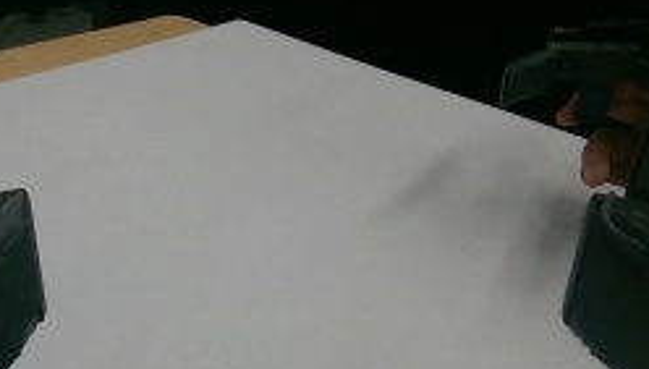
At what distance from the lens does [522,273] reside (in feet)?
1.16

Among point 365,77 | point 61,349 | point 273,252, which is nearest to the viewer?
point 61,349

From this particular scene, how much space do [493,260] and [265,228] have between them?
141mm

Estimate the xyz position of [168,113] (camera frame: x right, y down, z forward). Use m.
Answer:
(-0.121, -0.054, 0.434)

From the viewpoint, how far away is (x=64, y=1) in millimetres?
2316

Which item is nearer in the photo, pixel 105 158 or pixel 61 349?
pixel 61 349

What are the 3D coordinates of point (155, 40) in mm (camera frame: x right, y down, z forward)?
(-185, -157, 618)

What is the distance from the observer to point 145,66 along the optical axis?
0.51 metres

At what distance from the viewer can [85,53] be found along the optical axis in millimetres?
548

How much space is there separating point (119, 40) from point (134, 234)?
0.37m

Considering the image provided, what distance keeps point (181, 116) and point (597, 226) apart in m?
0.38

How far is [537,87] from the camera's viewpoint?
364mm

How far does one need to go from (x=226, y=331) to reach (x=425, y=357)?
3.76 inches

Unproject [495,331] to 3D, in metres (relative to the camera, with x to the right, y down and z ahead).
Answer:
(0.088, 0.076, 0.300)

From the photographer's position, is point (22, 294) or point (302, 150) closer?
point (22, 294)

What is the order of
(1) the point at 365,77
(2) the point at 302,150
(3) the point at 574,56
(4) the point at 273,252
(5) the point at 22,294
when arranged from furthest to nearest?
(1) the point at 365,77
(2) the point at 302,150
(3) the point at 574,56
(4) the point at 273,252
(5) the point at 22,294

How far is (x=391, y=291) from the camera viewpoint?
306 mm

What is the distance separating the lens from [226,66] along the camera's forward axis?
1.787ft

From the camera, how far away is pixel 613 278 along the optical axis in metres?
0.09

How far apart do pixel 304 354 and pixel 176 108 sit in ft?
0.85

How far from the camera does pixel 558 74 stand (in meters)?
0.36

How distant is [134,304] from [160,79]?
27.9cm

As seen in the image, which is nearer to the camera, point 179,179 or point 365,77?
point 179,179
